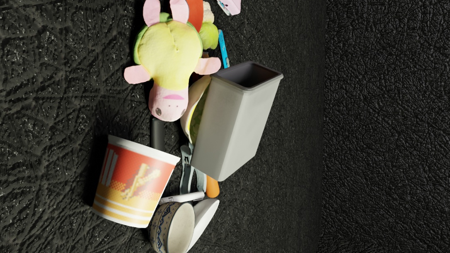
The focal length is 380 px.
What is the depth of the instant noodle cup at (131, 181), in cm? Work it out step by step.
Edges: (143, 144), (118, 223)
Physical span across the line of sight ~ 13.6 cm
Apparent span = sqrt((143 - 118)**2 + (223 - 144)**2) = 83 px
Depth = focal length * physical span / apparent span = 380 * 13.6 / 83 = 62.3 cm
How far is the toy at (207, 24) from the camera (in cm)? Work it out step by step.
Edges: (203, 1), (216, 47)
Physical span across the line of sight ~ 11.4 cm
Apparent span = sqrt((216 - 203)**2 + (47 - 1)**2) = 48 px
Depth = focal length * physical span / apparent span = 380 * 11.4 / 48 = 90.2 cm
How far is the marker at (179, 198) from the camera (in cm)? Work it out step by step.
Edges: (159, 201), (204, 194)
Physical span across the line of sight ~ 10.2 cm
Apparent span = sqrt((204 - 159)**2 + (201 - 194)**2) = 46 px
Depth = focal length * physical span / apparent span = 380 * 10.2 / 46 = 84.3 cm
